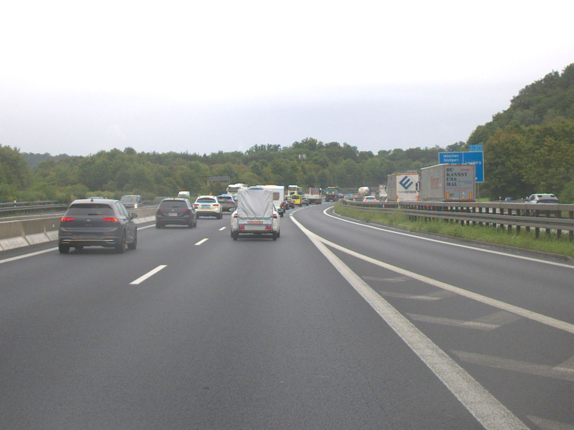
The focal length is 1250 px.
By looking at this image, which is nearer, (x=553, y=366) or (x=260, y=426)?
(x=260, y=426)

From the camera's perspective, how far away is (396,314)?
16.1 meters

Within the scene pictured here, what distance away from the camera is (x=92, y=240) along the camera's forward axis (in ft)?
105

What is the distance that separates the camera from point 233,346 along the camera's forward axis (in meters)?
12.8

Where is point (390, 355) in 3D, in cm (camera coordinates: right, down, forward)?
(101, 136, 1224)

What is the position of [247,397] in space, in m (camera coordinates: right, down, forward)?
(-0.30, 1.38, 9.54)

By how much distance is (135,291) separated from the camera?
1969cm

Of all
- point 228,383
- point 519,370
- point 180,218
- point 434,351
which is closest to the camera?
point 228,383

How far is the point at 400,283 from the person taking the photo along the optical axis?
22103 millimetres

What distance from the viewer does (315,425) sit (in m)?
8.40

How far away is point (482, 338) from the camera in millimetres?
13630

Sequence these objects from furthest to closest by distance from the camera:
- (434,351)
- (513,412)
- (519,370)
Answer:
1. (434,351)
2. (519,370)
3. (513,412)

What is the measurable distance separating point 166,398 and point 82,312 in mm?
7024

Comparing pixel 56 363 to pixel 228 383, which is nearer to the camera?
pixel 228 383

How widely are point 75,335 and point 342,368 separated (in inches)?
155

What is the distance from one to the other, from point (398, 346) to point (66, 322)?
4.37 m

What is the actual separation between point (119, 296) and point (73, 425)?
10552 mm

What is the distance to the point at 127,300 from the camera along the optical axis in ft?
59.1

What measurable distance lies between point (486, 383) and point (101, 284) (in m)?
12.0

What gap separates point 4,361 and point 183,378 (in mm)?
2052

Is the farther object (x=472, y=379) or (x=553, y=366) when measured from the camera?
(x=553, y=366)

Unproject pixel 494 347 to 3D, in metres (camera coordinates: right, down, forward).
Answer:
(2.12, 1.35, 12.77)

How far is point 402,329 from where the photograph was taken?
14.5 metres
